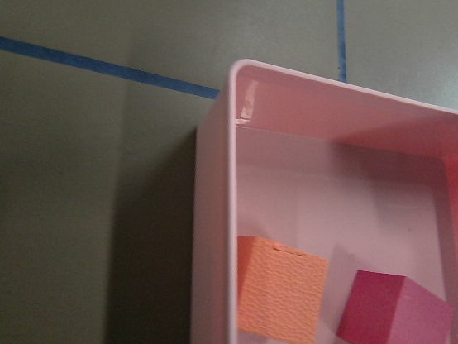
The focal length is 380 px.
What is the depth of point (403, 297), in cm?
30.9
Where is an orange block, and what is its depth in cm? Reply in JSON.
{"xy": [282, 279], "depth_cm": 26.9}
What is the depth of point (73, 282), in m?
0.263
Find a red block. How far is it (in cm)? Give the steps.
Location: (390, 311)
Edge pixels: (345, 306), (451, 319)
Apparent size = sqrt((451 - 345)^2 + (319 - 306)^2) = 107 px
True size: about 8.8 cm
Depth = focal length * true size / apparent size = 380 * 8.8 / 107 = 31.3 cm
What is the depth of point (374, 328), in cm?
31.1
